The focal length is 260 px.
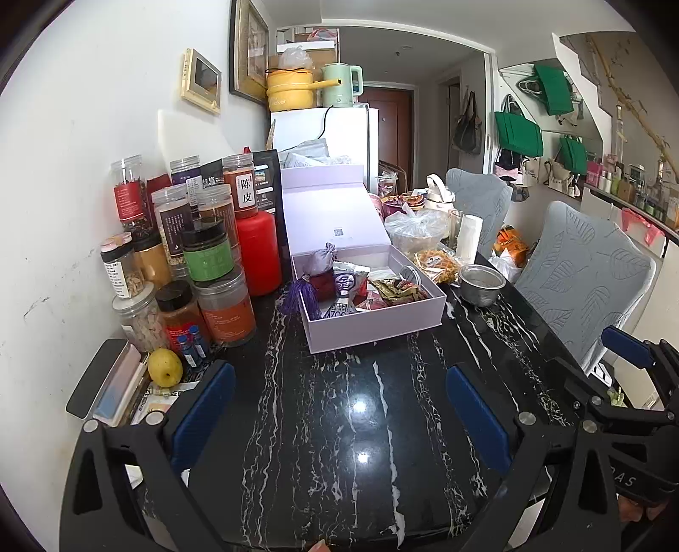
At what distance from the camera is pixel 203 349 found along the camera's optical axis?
33.8 cm

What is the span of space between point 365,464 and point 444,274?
38.5 centimetres

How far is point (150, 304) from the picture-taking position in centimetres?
31.7

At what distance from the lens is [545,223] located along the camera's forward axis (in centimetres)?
61.4

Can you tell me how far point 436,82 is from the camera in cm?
240.1

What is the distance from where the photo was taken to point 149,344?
1.064 feet

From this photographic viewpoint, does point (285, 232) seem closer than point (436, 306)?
No

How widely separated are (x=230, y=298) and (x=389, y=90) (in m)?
4.20

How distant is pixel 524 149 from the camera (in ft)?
4.58

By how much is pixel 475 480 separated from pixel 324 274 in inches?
15.08

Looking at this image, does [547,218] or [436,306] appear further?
[547,218]

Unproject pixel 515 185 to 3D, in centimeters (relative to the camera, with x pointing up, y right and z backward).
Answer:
(85.8, 149.5, -170.1)

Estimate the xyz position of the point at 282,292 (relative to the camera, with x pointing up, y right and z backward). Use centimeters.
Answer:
(-1.0, -11.0, -51.2)

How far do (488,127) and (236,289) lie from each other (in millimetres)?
2198

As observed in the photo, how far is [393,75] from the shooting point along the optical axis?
8.454 feet

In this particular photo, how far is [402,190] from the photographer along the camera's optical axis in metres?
1.24

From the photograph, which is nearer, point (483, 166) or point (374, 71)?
point (483, 166)
